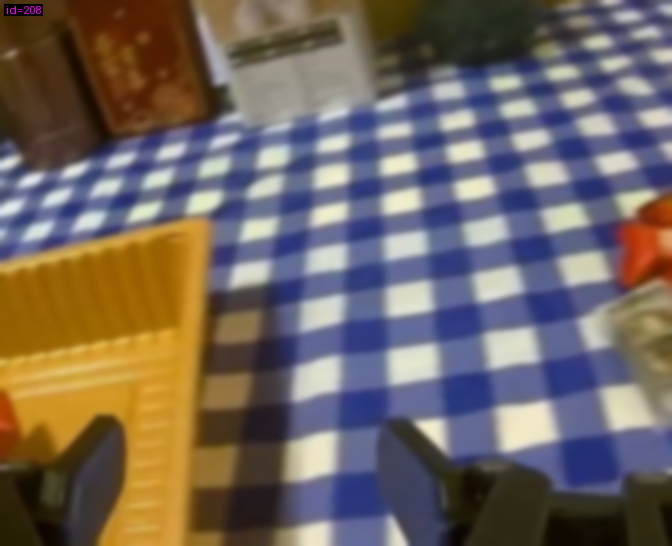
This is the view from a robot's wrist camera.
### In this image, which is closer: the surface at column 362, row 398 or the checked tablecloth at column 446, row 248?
The surface at column 362, row 398 is in front.

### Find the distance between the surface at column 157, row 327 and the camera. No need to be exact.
The surface at column 157, row 327 sits about 47 centimeters away.

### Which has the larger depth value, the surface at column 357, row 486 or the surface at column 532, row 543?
The surface at column 357, row 486 is deeper.

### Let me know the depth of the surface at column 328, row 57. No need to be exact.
Roughly 64 centimeters.

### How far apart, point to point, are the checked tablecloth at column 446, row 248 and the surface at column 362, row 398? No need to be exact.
13 centimeters or so.

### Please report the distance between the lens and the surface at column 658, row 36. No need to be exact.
Roughly 65 centimeters.

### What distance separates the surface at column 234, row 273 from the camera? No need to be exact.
I'd say 51 centimeters.

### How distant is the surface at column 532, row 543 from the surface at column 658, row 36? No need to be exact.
They're about 70 centimeters apart.

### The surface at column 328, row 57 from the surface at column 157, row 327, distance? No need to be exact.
The distance is about 31 centimeters.

